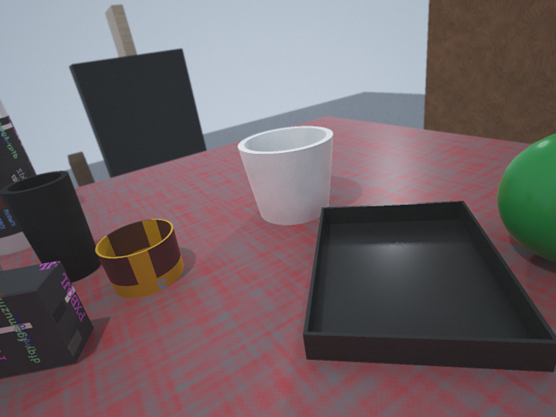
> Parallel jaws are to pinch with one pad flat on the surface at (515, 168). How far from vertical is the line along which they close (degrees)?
62°
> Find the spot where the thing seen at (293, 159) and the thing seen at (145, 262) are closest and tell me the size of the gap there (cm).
7 cm
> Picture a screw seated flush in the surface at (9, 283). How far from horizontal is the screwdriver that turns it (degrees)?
90°
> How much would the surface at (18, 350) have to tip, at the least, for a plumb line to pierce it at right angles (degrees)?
90°
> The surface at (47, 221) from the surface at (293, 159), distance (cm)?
16 cm
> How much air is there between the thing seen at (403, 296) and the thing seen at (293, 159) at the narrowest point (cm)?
1 cm
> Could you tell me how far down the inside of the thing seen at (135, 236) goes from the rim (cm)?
2 cm
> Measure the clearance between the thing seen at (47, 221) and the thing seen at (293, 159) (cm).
11 cm
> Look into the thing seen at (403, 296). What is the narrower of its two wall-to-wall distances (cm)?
9 cm
